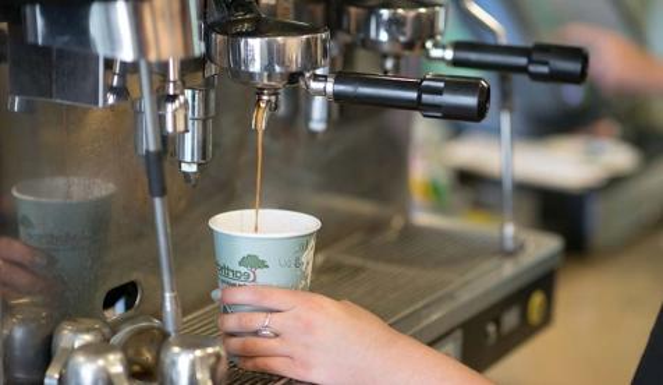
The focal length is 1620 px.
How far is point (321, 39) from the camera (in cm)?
116.7
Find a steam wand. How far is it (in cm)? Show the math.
Pixel: (160, 205)
Endpoints: (144, 60), (174, 334)
Size in pixels = sqrt((174 - 144)^2 + (334 - 60)^2) = 276 px
True size ≈ 18.0 cm
Distance from the camera = focal length * true size / size in pixels = 1620 * 18.0 / 276 = 105.7 cm
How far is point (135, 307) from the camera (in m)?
1.298
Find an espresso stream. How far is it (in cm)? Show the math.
Pixel: (258, 177)
Endpoints: (256, 232), (259, 129)
Size in pixels = sqrt((259 - 256)^2 + (232 - 129)^2) = 103 px
True size ≈ 8.0 cm
Distance from the camera = focal length * true size / size in pixels = 1620 * 8.0 / 103 = 125.8 cm
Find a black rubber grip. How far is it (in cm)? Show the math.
Pixel: (417, 94)
Endpoints: (334, 87), (489, 101)
Size in pixels = sqrt((489 - 334)^2 + (101 - 87)^2) = 156 px
True size ≈ 11.0 cm
Distance from the camera = focal length * true size / size in pixels = 1620 * 11.0 / 156 = 114.2 cm
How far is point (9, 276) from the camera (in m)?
1.162
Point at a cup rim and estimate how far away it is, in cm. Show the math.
Pixel: (266, 235)
Endpoints: (208, 225), (321, 225)
Size in pixels = 321 - 208 = 113 px
True size ≈ 8.6 cm
Distance from the camera = focal length * true size / size in pixels = 1620 * 8.6 / 113 = 123.3 cm
